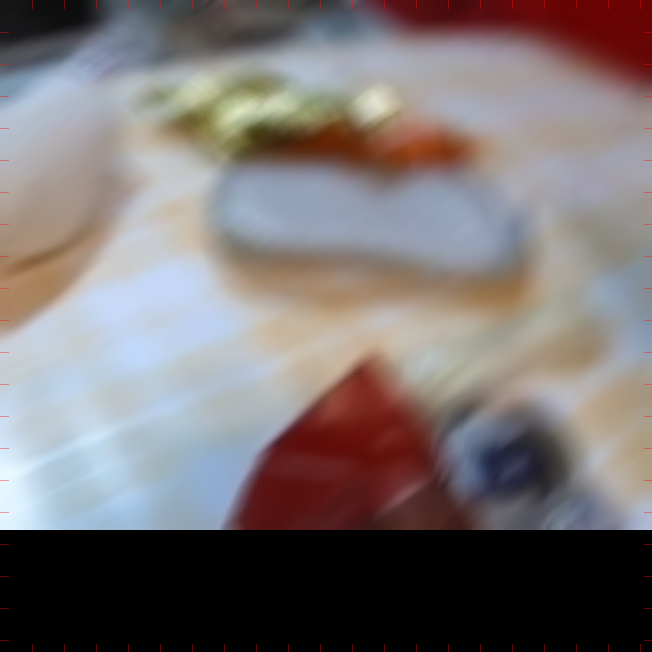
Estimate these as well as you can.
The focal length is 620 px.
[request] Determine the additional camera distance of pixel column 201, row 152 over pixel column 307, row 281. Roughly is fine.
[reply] 86 millimetres behind.
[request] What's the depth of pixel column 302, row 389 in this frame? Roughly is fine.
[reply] Roughly 237 millimetres.
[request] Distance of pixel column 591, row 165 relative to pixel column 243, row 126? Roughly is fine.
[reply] It's about 274 millimetres.
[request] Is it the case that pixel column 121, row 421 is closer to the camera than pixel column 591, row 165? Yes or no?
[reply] Yes.
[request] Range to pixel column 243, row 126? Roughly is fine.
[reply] It's roughly 362 millimetres from the lens.
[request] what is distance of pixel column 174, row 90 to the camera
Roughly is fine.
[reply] Pixel column 174, row 90 sits about 399 millimetres away.
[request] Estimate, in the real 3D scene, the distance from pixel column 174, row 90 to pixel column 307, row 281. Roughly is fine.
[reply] Roughly 191 millimetres.
